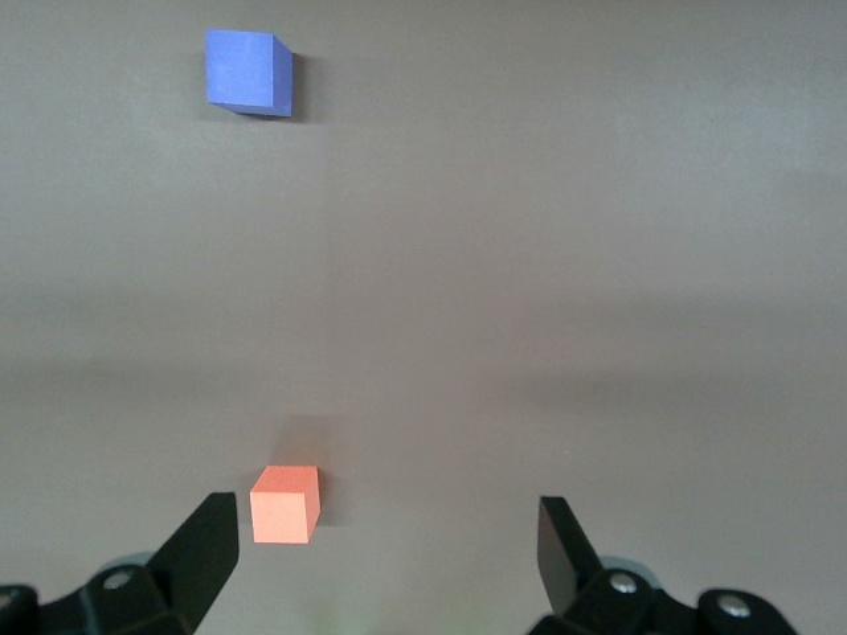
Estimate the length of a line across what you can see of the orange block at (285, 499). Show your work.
Actual size ≈ 8.4 cm
Edges: (285, 466), (285, 543)
Apparent size = 543 - 466 = 77 px
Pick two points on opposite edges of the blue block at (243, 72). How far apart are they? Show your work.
Actual size ≈ 7.7 cm
Edges: (207, 72), (291, 72)
Apparent size = 291 - 207 = 84 px
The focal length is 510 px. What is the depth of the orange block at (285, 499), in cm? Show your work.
Distance = focal length * actual size / apparent size = 510 * 8.4 / 77 = 55.6 cm
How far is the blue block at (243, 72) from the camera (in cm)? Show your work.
Distance = focal length * actual size / apparent size = 510 * 7.7 / 84 = 46.8 cm
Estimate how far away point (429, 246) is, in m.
0.542
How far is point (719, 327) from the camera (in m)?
0.559
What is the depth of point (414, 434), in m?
0.595
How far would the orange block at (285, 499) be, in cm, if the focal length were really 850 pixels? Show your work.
Distance = focal length * actual size / apparent size = 850 * 8.4 / 77 = 92.7 cm
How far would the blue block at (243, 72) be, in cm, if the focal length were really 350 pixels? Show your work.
Distance = focal length * actual size / apparent size = 350 * 7.7 / 84 = 32.1 cm
